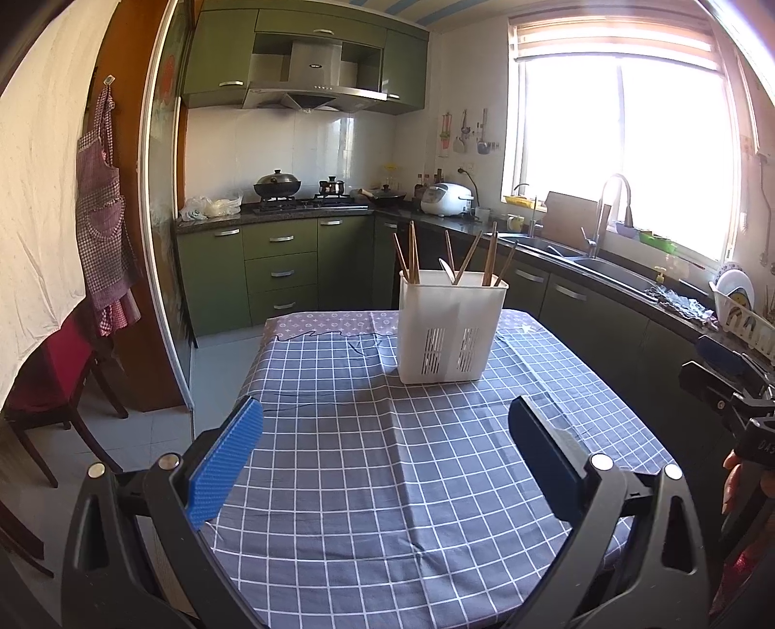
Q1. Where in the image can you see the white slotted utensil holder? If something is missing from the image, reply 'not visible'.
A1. x=448, y=332

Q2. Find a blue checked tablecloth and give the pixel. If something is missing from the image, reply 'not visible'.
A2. x=388, y=474

